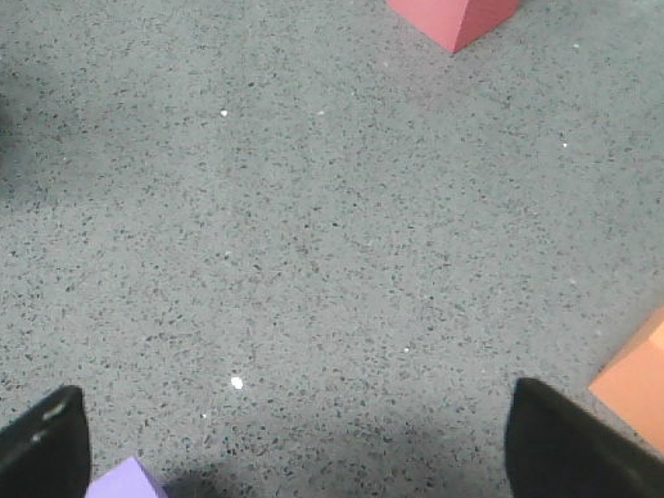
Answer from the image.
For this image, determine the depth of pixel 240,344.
307 mm.
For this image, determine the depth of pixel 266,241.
337 mm.
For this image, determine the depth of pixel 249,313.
315 mm.
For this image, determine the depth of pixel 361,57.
411 mm.
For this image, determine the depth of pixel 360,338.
312 mm.
